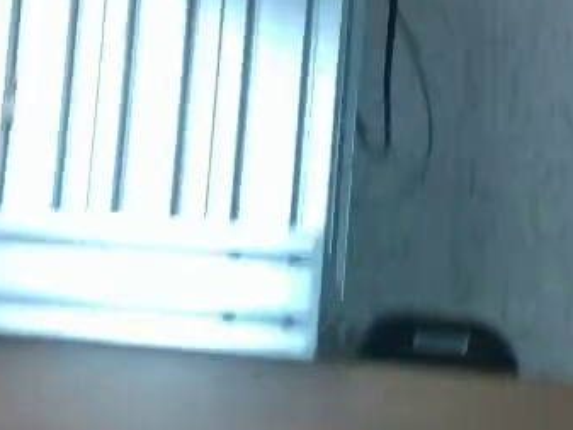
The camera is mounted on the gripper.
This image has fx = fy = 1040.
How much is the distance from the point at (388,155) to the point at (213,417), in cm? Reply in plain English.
My estimate is 79.1 cm.

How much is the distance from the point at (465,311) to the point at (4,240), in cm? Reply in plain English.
My estimate is 84.8 cm.

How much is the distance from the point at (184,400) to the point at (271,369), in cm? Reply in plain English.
My estimate is 5.0 cm.

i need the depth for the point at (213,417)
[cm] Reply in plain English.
The point at (213,417) sits about 55.5 cm away.

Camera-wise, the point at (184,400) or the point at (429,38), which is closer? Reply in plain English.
The point at (184,400) is nearer the lens.

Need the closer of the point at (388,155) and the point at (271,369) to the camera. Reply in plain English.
The point at (271,369) is nearer the lens.

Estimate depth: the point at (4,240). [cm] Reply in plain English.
It's roughly 51.2 cm from the lens.

